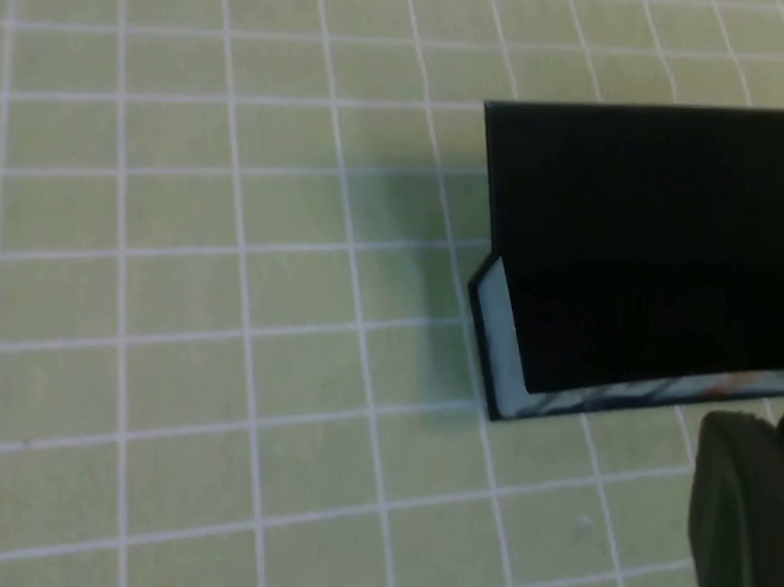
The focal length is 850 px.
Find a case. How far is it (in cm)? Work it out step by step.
Pixel: (658, 258)
Endpoints: (644, 106), (671, 404)
Size in the image = sqrt((671 - 644)^2 + (404 - 106)^2) = 299 px
True size ≈ 13.6 cm
Distance = focal length * true size / size in the image = 850 * 13.6 / 299 = 38.7 cm
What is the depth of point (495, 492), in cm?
35.1
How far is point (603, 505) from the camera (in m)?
0.36
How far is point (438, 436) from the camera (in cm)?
35.5
